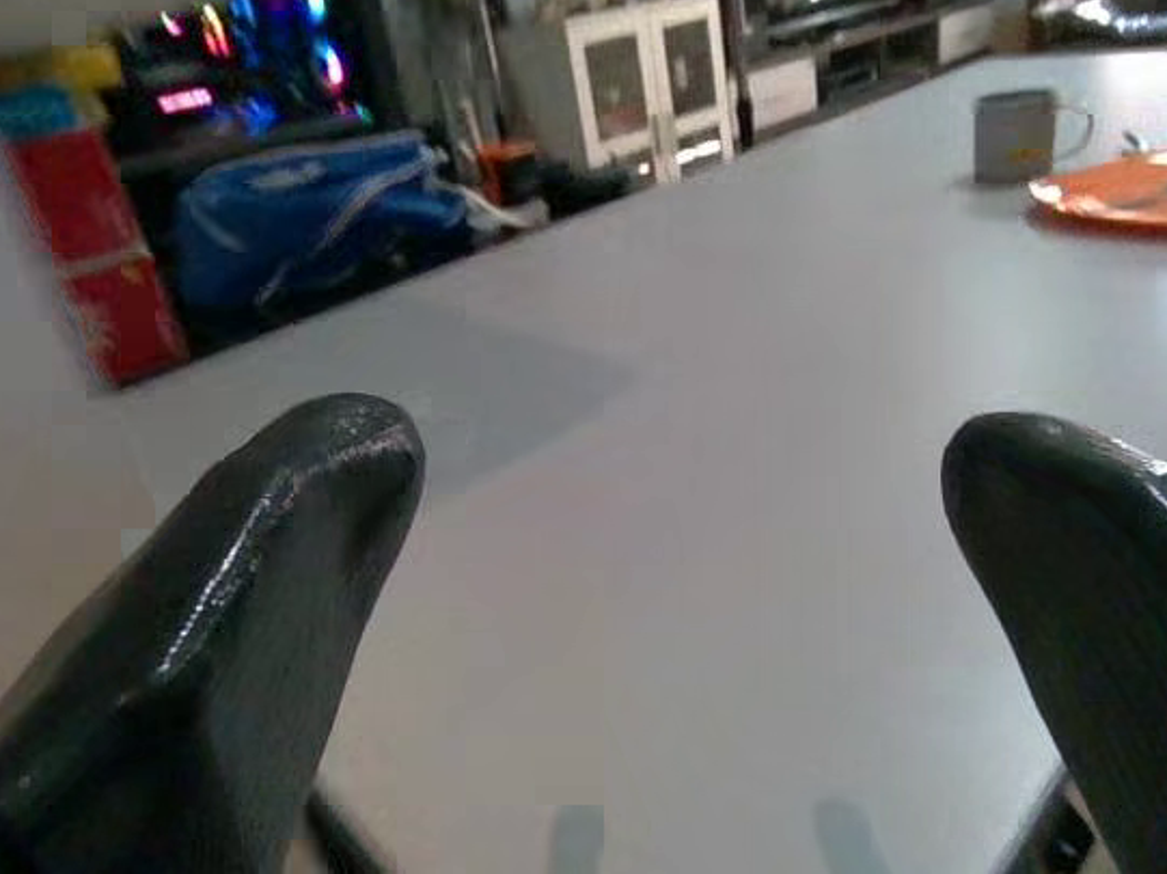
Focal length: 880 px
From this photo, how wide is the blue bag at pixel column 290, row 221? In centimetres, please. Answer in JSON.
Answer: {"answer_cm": 15.0}
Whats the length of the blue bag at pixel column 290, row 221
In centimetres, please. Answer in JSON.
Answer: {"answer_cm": 27.6}
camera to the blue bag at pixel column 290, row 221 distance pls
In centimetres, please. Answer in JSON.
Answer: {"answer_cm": 86.6}
